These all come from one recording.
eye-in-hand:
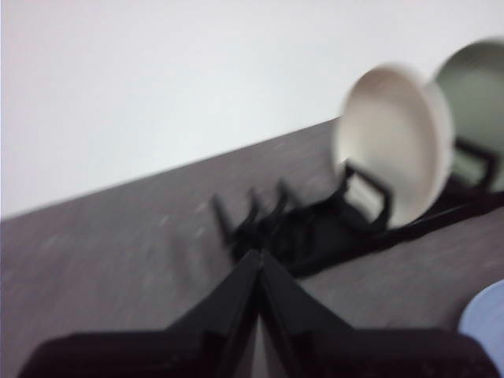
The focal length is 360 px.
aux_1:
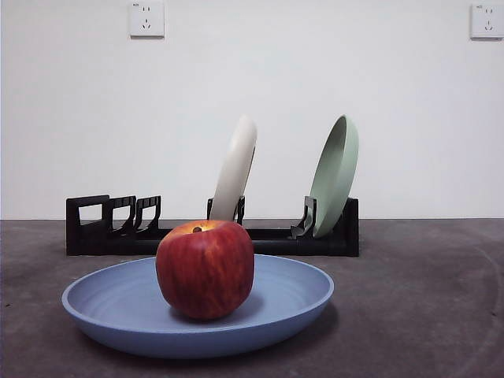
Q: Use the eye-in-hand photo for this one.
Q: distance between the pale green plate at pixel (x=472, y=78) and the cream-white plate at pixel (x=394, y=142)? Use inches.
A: 6.2 inches
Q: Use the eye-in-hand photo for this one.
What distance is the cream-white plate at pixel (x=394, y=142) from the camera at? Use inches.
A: 17.7 inches
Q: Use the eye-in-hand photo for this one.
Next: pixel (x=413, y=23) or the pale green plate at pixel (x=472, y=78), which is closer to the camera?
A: the pale green plate at pixel (x=472, y=78)
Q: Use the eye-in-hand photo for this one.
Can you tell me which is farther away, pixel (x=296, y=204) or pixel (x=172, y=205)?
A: pixel (x=172, y=205)
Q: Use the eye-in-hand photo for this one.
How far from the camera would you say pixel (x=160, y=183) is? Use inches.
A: 27.3 inches
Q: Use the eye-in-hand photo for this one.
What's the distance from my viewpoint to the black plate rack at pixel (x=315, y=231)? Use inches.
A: 18.8 inches
